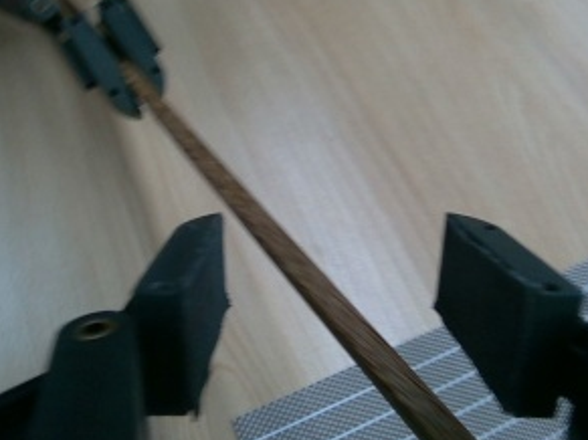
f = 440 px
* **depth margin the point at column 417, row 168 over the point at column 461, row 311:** 16.2 centimetres
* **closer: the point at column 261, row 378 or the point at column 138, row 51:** the point at column 138, row 51
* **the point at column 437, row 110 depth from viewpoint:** 27.0 centimetres
